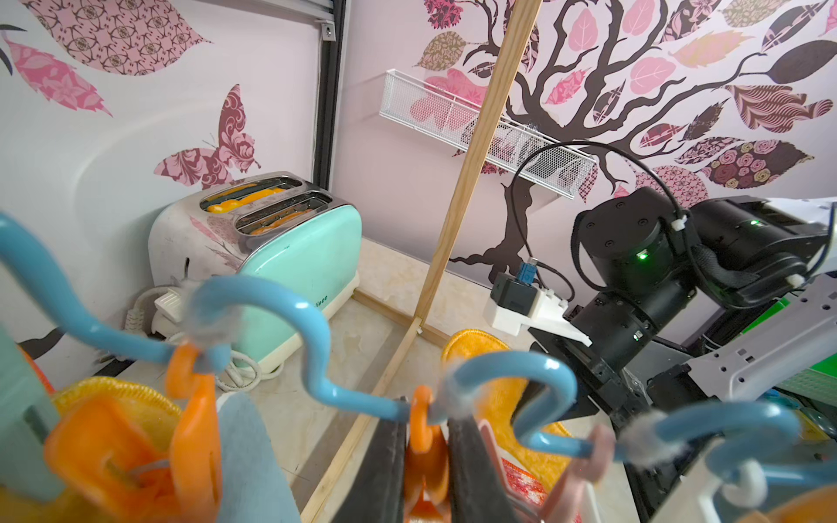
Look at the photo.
Input: Are my fingertips within 4.3 centimetres of the orange clothespin at (x=423, y=453)?
Output: yep
